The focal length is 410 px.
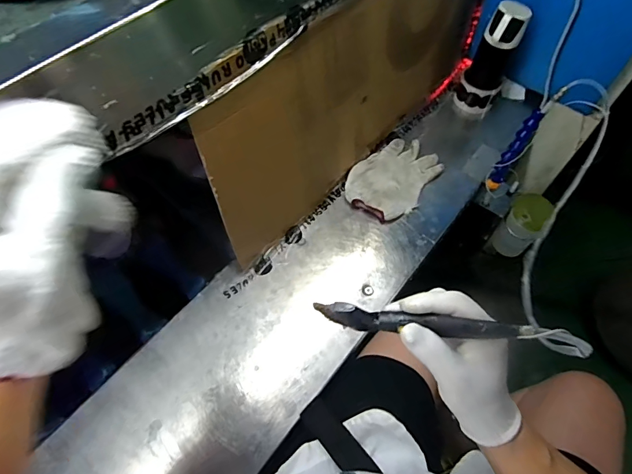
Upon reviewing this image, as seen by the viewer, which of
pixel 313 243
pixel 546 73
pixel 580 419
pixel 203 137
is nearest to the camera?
pixel 203 137

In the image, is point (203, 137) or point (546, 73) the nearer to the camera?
point (203, 137)

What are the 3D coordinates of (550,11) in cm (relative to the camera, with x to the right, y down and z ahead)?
(41.9, -40.3, 73.4)

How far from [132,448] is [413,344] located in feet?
1.39

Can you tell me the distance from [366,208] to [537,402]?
0.39 metres

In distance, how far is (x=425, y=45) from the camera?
2.402 feet

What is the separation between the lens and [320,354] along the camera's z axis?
58.8 cm

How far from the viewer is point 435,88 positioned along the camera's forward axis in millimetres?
868

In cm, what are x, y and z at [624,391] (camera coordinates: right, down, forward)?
(83.1, 41.6, 109.0)

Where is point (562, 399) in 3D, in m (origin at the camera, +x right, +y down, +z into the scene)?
(0.339, 0.224, 0.558)

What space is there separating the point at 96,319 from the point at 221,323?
0.36 meters

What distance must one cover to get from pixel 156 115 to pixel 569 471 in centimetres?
45.8

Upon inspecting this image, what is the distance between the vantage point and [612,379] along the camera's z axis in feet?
3.62

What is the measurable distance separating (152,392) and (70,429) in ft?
0.34

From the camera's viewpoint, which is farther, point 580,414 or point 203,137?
point 580,414

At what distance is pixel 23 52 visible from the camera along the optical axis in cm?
28.1

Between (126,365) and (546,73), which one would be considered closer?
(126,365)

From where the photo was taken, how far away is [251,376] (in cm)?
57.3

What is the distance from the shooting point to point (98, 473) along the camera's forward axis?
0.51 m

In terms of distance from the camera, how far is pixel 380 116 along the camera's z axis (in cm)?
74.3

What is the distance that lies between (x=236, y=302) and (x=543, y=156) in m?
0.75

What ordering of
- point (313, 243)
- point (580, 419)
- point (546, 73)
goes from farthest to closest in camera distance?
point (546, 73) → point (313, 243) → point (580, 419)

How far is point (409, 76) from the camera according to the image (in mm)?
751
